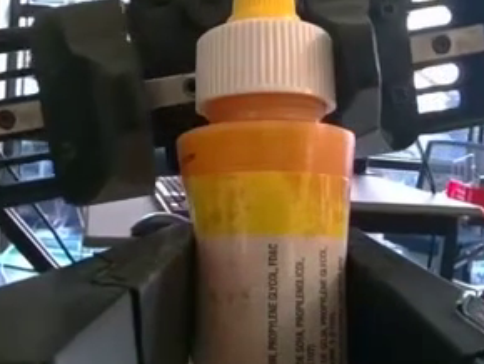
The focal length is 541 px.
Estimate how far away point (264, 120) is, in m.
0.092
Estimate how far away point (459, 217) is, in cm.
109.6
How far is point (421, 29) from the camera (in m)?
0.177
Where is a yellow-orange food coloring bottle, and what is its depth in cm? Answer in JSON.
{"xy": [269, 187], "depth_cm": 8.9}
